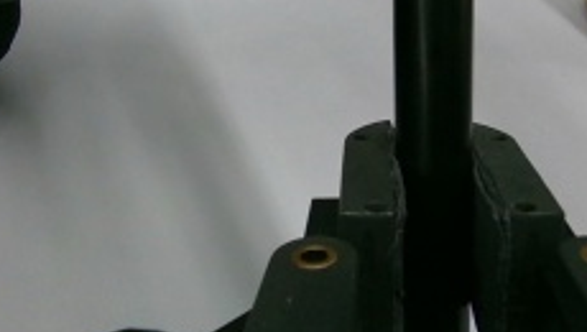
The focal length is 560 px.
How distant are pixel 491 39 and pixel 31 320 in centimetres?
22.8

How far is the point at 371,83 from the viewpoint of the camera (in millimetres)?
253

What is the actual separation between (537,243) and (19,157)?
219 millimetres

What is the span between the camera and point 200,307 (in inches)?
7.62

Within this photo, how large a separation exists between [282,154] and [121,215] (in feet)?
0.21

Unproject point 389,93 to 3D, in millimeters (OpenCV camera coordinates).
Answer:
(44, -33, 249)

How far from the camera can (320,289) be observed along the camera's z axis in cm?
6.4

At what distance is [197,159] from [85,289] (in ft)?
0.20

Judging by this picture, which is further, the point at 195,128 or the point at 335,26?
the point at 335,26

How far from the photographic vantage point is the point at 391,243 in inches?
2.81

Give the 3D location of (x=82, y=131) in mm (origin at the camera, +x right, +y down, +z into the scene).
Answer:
(-85, -15, 244)

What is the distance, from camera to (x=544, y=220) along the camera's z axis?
0.07 metres

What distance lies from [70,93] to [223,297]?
0.405 feet

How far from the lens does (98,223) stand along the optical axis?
8.50 inches

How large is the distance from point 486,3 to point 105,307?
0.23 metres

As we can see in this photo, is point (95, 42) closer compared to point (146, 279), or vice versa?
point (146, 279)

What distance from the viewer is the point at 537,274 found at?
70 mm

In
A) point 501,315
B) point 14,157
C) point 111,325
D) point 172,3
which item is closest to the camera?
point 501,315

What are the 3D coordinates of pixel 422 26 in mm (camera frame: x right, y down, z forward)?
(18, -20, 75)

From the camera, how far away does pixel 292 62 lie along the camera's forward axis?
0.26 m

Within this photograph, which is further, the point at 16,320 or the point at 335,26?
the point at 335,26

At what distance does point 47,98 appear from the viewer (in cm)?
25.6

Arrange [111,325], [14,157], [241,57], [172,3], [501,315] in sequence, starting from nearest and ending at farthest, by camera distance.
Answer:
[501,315]
[111,325]
[14,157]
[241,57]
[172,3]
